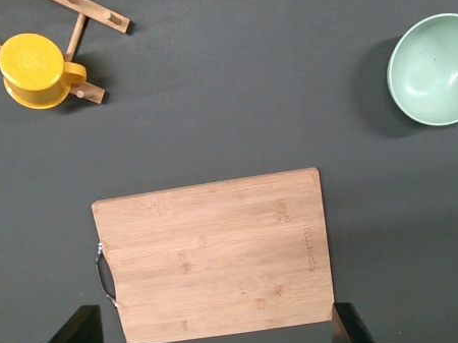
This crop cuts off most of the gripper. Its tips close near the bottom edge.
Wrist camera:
the wooden cutting board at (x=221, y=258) distance along gripper axis = 0.414 metres
the yellow cup lateral displacement relative to the gripper = 0.224 metres to the left
Vertical gripper aim correction toward the yellow cup (wrist cam) = up
